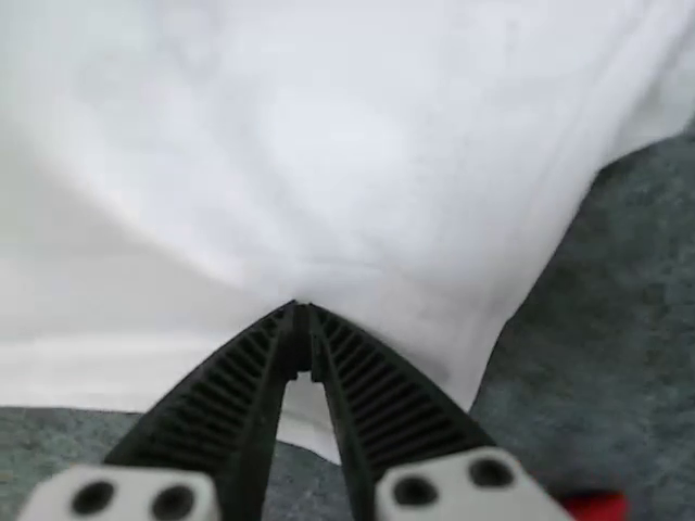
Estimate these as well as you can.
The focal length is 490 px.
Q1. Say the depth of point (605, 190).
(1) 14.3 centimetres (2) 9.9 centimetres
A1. 2

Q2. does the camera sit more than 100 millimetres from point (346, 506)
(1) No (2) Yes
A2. 2

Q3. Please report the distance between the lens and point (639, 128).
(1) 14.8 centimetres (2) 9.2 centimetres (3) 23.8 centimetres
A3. 2

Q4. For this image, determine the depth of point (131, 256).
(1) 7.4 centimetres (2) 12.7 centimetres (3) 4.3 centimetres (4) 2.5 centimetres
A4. 2

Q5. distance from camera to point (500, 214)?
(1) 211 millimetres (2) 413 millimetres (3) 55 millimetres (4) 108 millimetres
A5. 4

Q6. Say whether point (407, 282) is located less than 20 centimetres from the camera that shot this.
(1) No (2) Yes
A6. 2

